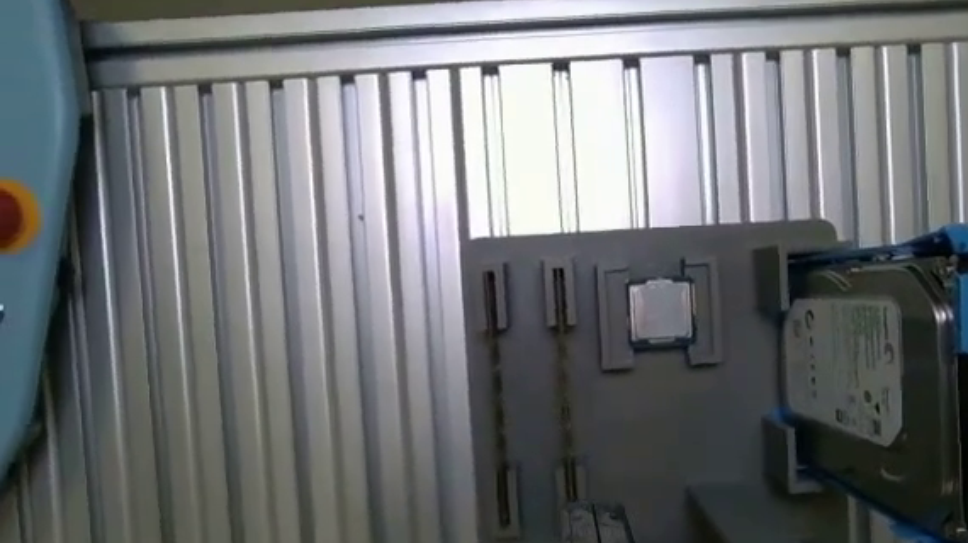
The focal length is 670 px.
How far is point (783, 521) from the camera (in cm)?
37.2
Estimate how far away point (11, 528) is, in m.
0.374
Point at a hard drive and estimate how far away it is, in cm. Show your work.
Pixel: (892, 380)
Edges: (891, 515), (901, 247)
Span in pixels = sqrt((901 - 891)^2 + (515 - 247)^2) = 268 px
Physical span: about 10.7 cm
Depth = focal length * physical span / span in pixels = 670 * 10.7 / 268 = 26.7 cm
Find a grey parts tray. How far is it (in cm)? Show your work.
Pixel: (624, 358)
Edges: (473, 417), (776, 407)
Span in pixels = sqrt((776 - 473)^2 + (417 - 407)^2) = 303 px
Physical span: about 16.7 cm
Depth = focal length * physical span / span in pixels = 670 * 16.7 / 303 = 36.9 cm
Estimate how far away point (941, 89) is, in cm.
37.2
